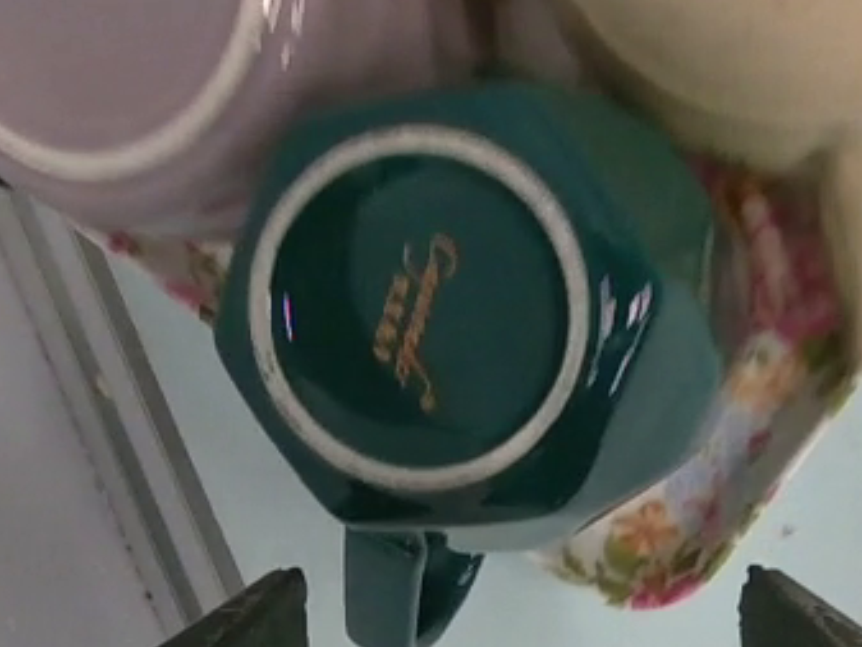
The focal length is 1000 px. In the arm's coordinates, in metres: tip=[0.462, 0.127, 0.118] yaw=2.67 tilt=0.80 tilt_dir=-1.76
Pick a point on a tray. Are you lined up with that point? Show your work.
Tray: pixel (725, 476)
Going straight down, the gripper lands at: (640, 496)
Offset right in the image ≈ 0.020 m
Offset up in the image ≈ 0.006 m
Image right, in the arm's axes = (cos(yaw), sin(yaw)) = (cos(2.67), sin(2.67)) = (-0.891, 0.454)
Image up, in the arm's axes = (-sin(yaw), cos(yaw)) = (-0.454, -0.891)
Move = offset right * image right + offset up * image up = 0.020 * (-0.891, 0.454) + 0.006 * (-0.454, -0.891) = (-0.021, 0.004) m
Target = tip + move = (0.462, 0.127) + (-0.021, 0.004) = (0.441, 0.131) m
Distance to move = sqrt((-0.021)^2 + 0.004^2) = 0.021 m
Lined up (within 0.02 m)? 0.021 >= 0.02, so no
